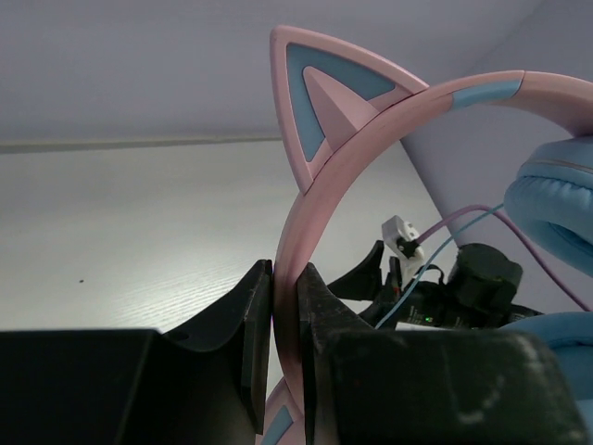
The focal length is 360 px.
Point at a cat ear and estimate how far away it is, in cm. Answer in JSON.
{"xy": [332, 85], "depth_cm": 11.8}
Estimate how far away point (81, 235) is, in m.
0.515
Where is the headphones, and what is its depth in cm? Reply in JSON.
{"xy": [346, 102], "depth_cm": 11.8}
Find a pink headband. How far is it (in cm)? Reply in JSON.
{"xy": [359, 127], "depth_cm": 11.9}
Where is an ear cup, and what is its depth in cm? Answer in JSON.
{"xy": [548, 201], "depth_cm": 13.2}
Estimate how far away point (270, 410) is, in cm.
15.3
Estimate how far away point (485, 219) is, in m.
0.866
